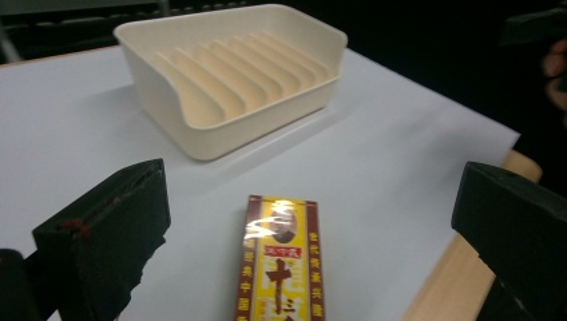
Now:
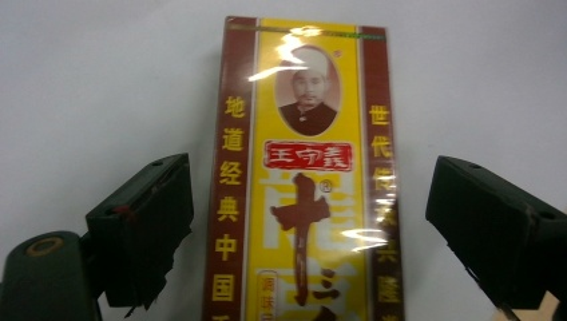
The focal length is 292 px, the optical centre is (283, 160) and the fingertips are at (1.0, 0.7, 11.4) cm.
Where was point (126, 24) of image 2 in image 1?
[199, 195]
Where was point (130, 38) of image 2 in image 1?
[200, 201]
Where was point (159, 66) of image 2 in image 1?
[213, 214]
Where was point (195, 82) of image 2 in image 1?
[230, 223]
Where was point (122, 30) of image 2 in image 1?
[197, 197]
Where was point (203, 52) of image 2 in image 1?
[235, 209]
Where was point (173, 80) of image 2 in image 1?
[219, 221]
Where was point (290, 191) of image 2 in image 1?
[274, 265]
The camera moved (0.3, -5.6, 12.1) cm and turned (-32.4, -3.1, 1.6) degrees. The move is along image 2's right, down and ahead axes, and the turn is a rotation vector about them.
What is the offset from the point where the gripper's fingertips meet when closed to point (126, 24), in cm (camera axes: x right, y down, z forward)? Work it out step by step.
Match in image 1: (199, 195)
Lens distortion: small
With the camera's turn undone = (199, 195) rotated by (32.4, 3.1, -1.6) degrees = (208, 24)
Disparity in x = 208 - 126 = 82 px
Pixels from centre = 208 - 283 = -75 px
Depth = (focal length × move right - pixels from centre × move ahead) / disparity = (292 × 0.3 - (-75) × 12.1) / 82 = (87.6 - (-907.5)) / 82 = 995.1 / 82 = 12.1 cm
Right of the camera = (x - centre x) × depth / focal length = (126 - 283) × 12.1 / 292 = -6.5 cm
Down from the camera = (y - centre y) × depth / focal length = (24 - 160) × 12.1 / 292 = -5.6 cm
From the fingertips = (right, down, depth) - fingertips = (-6.5, -5.6, 12.1) - (1.0, 0.7, 11.4) = (-7.5, -6.3, 0.7) cm
Between the fingers? no
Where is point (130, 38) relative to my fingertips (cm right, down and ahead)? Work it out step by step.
Match in image 1: (200, 201)
Lens distortion: small
With the camera's turn undone = (200, 201) rotated by (32.4, 3.1, -1.6) degrees = (210, 31)
Disparity in x = 210 - 130 = 80 px
Pixels from centre = 210 - 283 = -73 px
Depth = (focal length × move right - pixels from centre × move ahead) / disparity = (292 × 0.3 - (-73) × 12.1) / 80 = (87.6 - (-883.3)) / 80 = 970.9 / 80 = 12.1 cm
Right of the camera ≈ -6.4 cm
Down from the camera ≈ -5.2 cm
From the fingertips = (right, down, depth) - fingertips = (-6.4, -5.2, 12.1) - (1.0, 0.7, 11.4) = (-7.4, -5.9, 0.7) cm
Between the fingers? no
